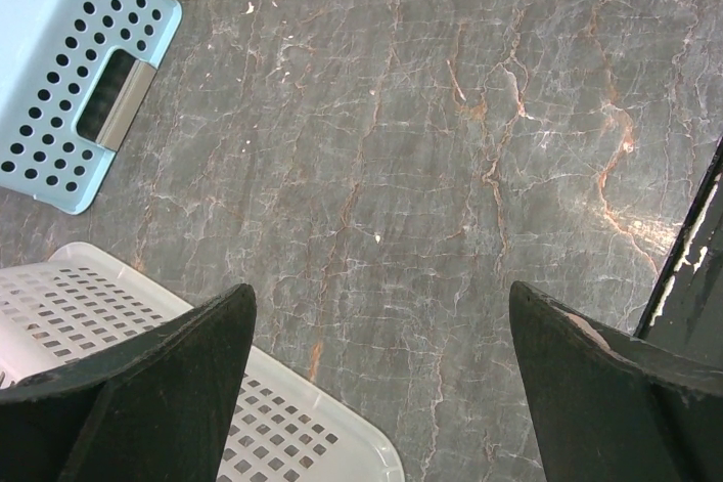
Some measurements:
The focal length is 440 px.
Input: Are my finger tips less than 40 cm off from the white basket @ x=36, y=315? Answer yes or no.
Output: yes
